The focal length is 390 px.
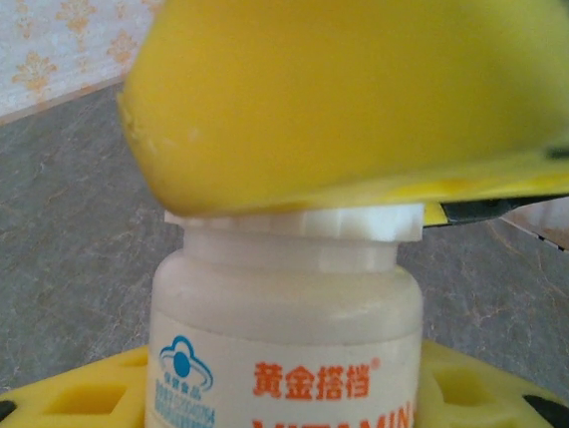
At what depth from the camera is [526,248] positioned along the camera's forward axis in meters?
0.543

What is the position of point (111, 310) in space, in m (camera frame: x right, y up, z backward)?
(-0.146, -0.081, -0.325)

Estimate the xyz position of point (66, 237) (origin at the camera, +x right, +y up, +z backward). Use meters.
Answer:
(-0.206, -0.023, -0.362)

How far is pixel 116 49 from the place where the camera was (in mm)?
564

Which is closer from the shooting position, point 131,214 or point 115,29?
point 131,214

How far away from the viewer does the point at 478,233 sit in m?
0.540

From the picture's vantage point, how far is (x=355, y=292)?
54 millimetres

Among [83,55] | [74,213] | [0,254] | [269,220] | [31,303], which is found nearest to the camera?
[269,220]

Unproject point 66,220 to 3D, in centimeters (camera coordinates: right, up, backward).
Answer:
(-21.4, -0.7, -37.5)

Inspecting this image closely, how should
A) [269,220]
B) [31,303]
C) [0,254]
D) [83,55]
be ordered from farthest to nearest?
[83,55] → [0,254] → [31,303] → [269,220]

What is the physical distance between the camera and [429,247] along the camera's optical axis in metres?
0.491

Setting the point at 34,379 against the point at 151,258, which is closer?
the point at 34,379

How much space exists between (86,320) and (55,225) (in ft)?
0.363

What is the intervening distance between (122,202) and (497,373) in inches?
15.83

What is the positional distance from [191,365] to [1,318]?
1.064 ft

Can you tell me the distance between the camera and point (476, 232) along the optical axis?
1.775 feet

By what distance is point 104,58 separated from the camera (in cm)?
55.4

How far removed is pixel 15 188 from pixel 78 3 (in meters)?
0.255

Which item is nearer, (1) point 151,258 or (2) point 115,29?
(1) point 151,258

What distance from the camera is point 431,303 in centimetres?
42.7

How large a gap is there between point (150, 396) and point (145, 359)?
0.019 metres

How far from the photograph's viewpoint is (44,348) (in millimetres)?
289

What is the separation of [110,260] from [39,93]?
287mm
